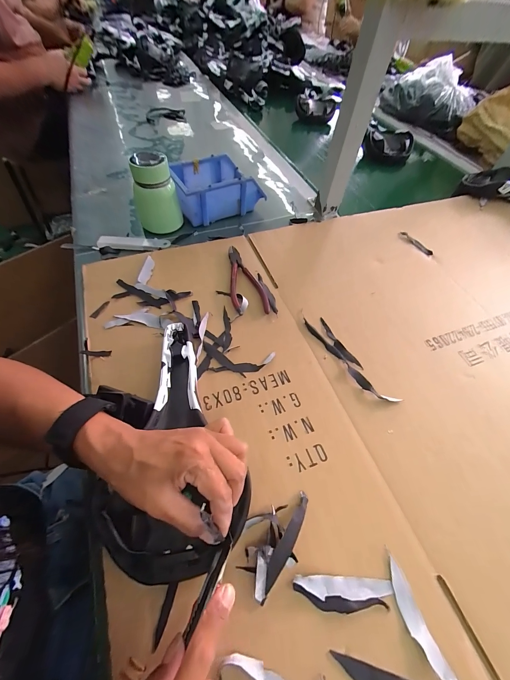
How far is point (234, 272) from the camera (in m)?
0.44
